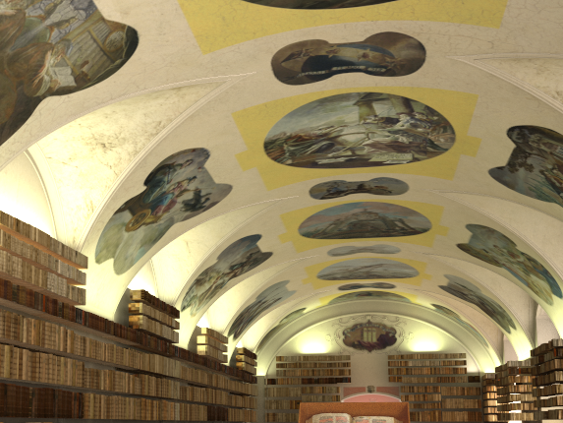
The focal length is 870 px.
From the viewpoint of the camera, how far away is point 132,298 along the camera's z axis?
19.9m

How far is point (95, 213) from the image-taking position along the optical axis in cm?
1608

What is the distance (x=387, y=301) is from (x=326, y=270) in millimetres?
9130

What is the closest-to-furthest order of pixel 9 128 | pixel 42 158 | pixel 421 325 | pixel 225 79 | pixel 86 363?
pixel 9 128, pixel 225 79, pixel 42 158, pixel 86 363, pixel 421 325

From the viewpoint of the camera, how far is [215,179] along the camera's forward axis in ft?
61.2

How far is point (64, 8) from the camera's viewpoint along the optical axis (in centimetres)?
1064

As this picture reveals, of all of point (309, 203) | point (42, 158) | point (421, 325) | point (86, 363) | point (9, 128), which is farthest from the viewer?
point (421, 325)

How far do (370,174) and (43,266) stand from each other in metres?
9.31

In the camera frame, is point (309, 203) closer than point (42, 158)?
No

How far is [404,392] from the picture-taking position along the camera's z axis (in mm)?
38993

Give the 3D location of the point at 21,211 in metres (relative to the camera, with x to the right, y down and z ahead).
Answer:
(-4.45, -0.01, 14.65)

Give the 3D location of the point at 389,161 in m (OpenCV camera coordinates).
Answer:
(2.37, -1.08, 19.81)

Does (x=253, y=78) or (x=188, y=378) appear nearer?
(x=253, y=78)

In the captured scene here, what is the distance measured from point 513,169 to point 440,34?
226 inches

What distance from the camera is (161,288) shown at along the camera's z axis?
2387cm

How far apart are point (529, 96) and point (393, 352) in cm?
2684

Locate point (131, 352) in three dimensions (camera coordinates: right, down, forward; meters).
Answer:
(-3.26, 3.06, 18.58)

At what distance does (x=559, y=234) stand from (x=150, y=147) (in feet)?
37.8

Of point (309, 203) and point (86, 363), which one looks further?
point (309, 203)

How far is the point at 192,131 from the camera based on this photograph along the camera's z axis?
51.8ft

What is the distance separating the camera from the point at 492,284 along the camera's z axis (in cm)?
3005

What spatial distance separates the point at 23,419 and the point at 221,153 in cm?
651

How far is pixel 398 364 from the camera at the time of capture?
3931 centimetres
